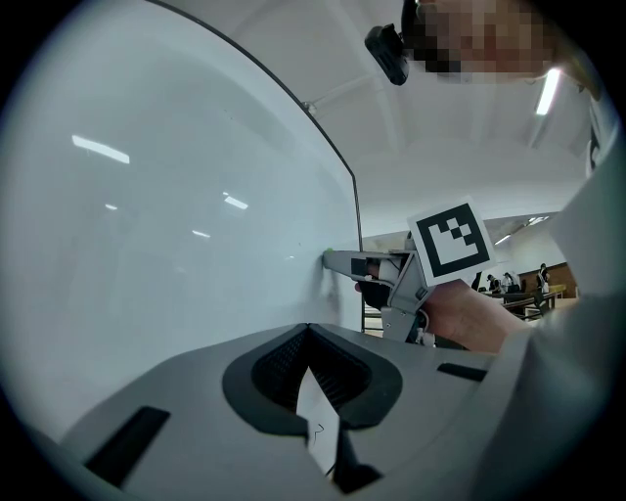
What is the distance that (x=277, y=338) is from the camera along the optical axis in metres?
0.080

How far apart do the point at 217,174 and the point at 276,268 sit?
10.3 cm

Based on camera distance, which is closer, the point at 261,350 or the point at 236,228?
the point at 261,350

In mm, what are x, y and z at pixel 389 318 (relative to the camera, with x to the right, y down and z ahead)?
(89, 79, 150)

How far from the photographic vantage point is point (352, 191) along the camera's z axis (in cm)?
42.1

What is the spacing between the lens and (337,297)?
9.88 inches

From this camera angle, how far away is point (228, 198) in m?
0.113

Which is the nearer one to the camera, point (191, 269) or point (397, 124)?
point (191, 269)

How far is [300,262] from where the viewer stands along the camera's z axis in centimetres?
18.1

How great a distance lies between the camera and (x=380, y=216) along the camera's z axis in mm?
2297

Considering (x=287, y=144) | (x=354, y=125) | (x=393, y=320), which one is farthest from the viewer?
(x=354, y=125)

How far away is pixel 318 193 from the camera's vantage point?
243mm

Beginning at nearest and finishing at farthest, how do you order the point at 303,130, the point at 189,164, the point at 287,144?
1. the point at 189,164
2. the point at 287,144
3. the point at 303,130

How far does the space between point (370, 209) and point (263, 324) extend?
2.640 meters

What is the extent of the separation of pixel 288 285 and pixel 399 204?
2.624 metres

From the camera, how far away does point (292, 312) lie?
158mm

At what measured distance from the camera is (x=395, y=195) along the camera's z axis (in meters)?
2.252

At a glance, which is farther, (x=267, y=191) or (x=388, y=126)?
(x=388, y=126)

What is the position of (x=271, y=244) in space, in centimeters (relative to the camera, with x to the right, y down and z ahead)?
(-4.2, -0.6, 14.7)

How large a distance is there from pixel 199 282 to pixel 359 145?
9.211ft

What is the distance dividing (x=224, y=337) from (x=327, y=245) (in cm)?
18.9

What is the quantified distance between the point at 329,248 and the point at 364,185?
9.190 feet

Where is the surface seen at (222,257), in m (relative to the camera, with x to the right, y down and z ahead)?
(-0.070, 0.006, 0.104)
